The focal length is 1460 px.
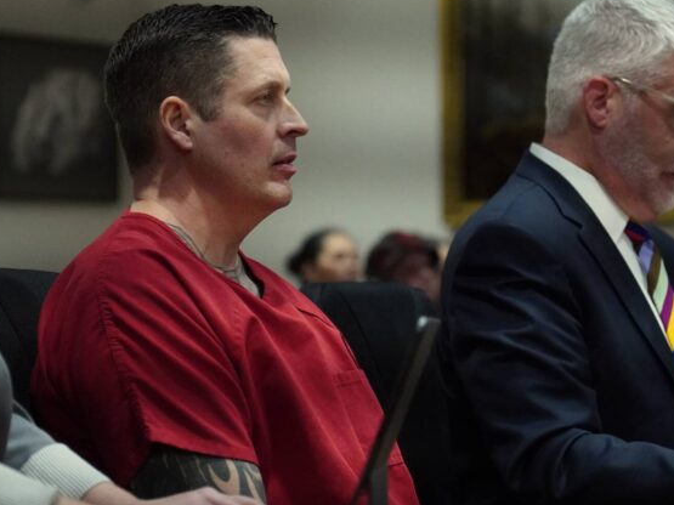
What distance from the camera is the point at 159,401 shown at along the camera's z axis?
206 centimetres

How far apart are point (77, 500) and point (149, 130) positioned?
3.16 feet

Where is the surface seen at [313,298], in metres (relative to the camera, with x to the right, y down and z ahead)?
(-0.05, 0.09, 2.93)

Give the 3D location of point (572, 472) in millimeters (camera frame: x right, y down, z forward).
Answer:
(393, 368, 2464)

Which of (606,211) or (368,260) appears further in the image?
(368,260)

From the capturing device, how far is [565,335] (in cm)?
261

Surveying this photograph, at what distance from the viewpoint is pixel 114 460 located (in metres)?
2.07

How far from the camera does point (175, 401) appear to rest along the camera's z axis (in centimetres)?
206

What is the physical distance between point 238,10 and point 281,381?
0.69m

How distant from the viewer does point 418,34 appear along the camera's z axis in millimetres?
7744

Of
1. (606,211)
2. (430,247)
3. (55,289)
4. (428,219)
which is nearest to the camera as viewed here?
(55,289)

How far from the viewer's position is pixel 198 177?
95.6 inches

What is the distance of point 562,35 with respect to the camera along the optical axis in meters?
3.10

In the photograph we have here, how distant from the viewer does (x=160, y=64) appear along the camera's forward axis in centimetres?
246

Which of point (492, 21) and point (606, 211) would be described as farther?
point (492, 21)

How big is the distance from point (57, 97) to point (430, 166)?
6.79 ft

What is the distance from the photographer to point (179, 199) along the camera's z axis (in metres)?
2.43

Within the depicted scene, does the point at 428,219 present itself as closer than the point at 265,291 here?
No

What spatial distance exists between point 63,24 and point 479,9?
2.29 metres

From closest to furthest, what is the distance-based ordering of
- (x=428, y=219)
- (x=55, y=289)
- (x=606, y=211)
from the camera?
(x=55, y=289)
(x=606, y=211)
(x=428, y=219)

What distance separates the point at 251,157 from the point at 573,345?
68cm

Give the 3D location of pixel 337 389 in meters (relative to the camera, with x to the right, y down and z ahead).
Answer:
(0.00, 0.22, 2.38)

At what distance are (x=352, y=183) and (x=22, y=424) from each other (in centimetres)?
591
